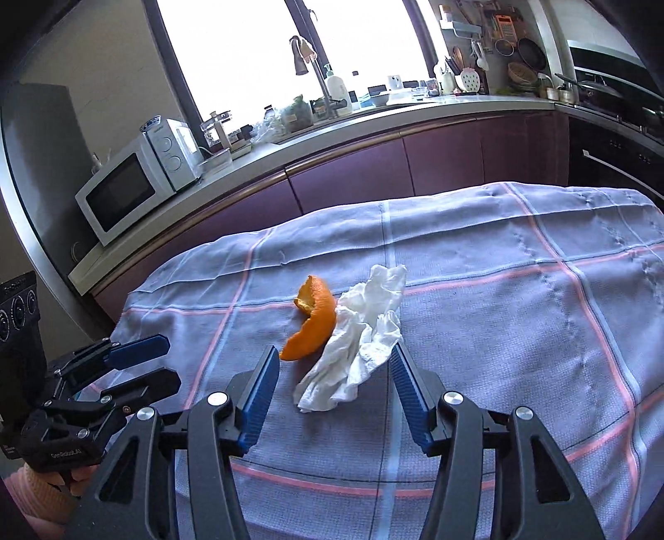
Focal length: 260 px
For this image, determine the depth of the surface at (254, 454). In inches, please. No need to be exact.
5 in
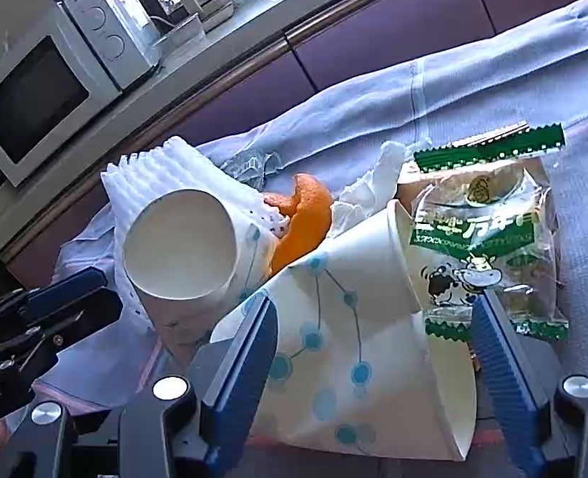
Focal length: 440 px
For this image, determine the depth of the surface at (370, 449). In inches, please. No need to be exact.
5 in
